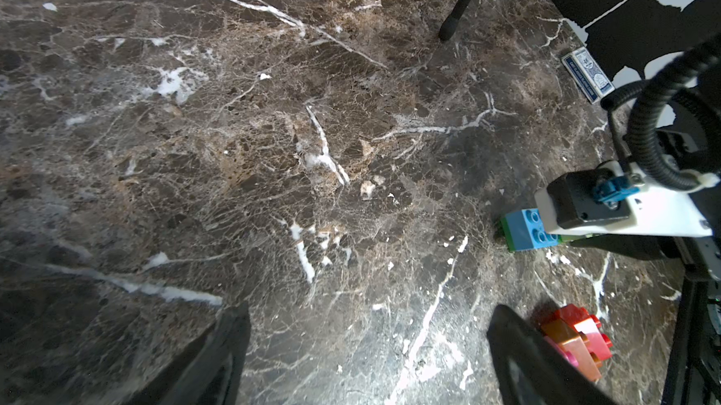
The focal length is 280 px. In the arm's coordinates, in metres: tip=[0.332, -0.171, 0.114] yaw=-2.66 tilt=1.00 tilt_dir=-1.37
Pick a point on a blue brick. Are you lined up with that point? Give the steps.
Blue brick: pixel (522, 224)
Spot straight below the gripper: (301, 314)
Gap right in the image ≈ 0.188 m
Gap up in the image ≈ 0.068 m
Image right, in the arm's axes = (cos(yaw), sin(yaw)) = (cos(-2.66), sin(-2.66)) = (-0.886, -0.463)
Image up, in the arm's axes = (-sin(yaw), cos(yaw)) = (0.463, -0.886)
Move = gap right × image right + gap up × image up = 0.188 × (-0.886, -0.463) + 0.068 × (0.463, -0.886) = (-0.135, -0.147) m
Target = tip + move = (0.332, -0.171) + (-0.135, -0.147) = (0.197, -0.318) m
Distance to move = √((-0.135)² + (-0.147)²) = 0.200 m
Lined up (within 0.02 m)? 0.200 ≥ 0.02, so no
